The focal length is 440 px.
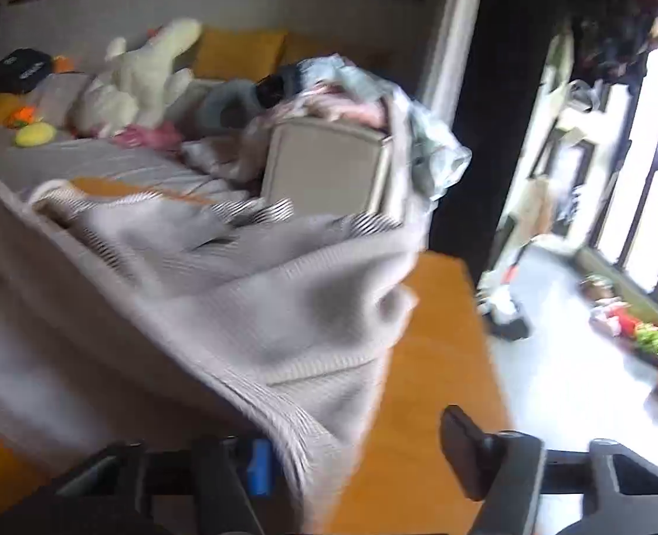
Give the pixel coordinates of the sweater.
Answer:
(183, 295)

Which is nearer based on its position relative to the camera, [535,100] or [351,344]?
[351,344]

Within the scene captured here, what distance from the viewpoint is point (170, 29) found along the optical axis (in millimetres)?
1515

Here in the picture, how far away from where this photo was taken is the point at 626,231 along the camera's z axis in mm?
2996

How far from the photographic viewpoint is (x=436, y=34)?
1135 millimetres

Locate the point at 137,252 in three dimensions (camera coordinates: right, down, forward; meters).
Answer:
(-0.150, -0.014, 0.319)

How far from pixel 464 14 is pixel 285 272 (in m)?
1.195

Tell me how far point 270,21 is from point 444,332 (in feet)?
5.616

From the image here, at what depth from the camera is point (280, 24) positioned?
5.319ft

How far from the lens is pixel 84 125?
151.3 centimetres

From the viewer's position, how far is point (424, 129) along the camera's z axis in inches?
41.35

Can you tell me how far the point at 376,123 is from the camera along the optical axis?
0.949m

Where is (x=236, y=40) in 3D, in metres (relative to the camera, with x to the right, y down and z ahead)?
(-0.389, -0.933, 1.589)

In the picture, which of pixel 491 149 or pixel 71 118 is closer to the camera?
pixel 491 149

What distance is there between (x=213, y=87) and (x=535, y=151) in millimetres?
1228

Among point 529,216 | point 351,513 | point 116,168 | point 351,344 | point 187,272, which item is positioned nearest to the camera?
point 351,513

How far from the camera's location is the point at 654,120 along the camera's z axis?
268.5cm

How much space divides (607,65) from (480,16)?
151.8cm
